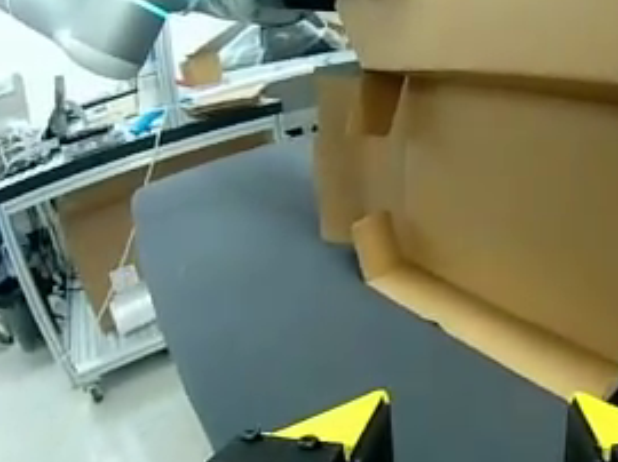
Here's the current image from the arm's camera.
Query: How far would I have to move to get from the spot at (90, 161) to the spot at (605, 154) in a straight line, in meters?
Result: It's about 1.33 meters.
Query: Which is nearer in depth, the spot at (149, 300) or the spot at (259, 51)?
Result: Closer: the spot at (149, 300)
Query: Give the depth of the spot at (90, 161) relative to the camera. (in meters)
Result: Depth: 1.26 meters.
